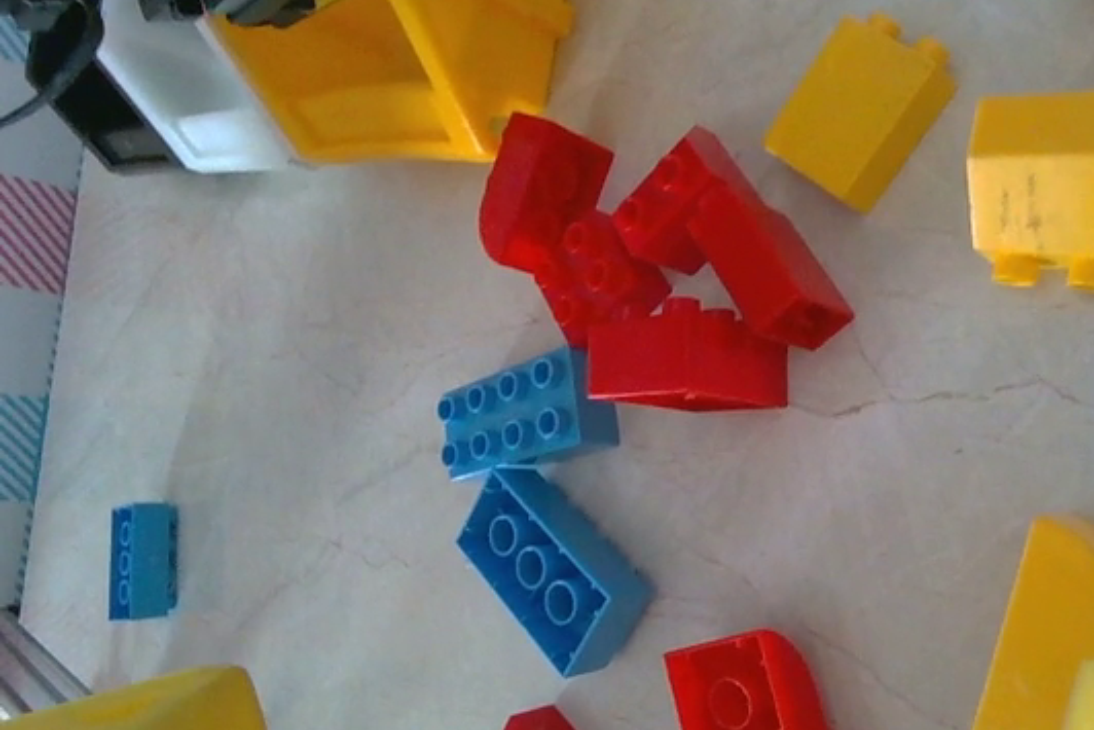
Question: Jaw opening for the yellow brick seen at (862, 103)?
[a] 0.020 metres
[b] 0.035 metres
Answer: [b]

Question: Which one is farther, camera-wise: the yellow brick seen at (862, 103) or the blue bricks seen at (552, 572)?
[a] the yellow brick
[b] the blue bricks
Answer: [b]

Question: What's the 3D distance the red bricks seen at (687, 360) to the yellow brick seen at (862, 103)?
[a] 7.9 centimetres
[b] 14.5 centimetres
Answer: [a]

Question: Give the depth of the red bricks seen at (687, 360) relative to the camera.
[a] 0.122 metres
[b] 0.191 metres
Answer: [b]

